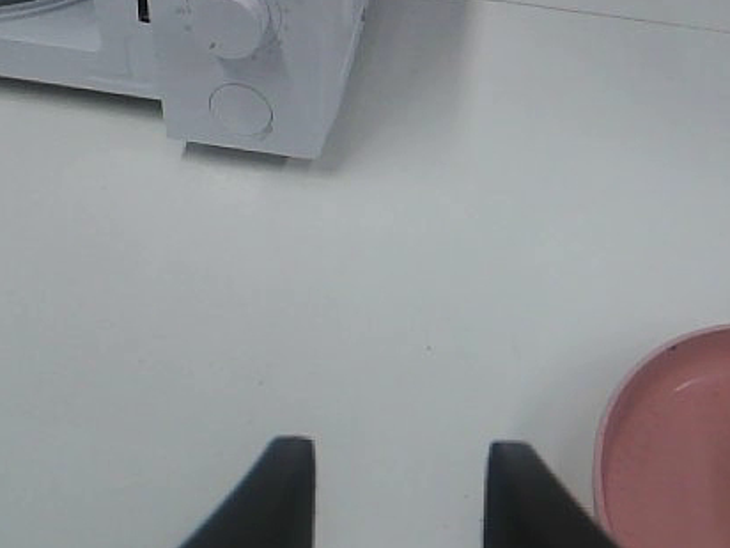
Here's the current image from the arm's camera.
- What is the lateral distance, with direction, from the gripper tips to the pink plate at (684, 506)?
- Right: 0.124 metres
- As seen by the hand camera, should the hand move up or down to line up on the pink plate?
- Down
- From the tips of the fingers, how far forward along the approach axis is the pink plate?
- 0.218 metres
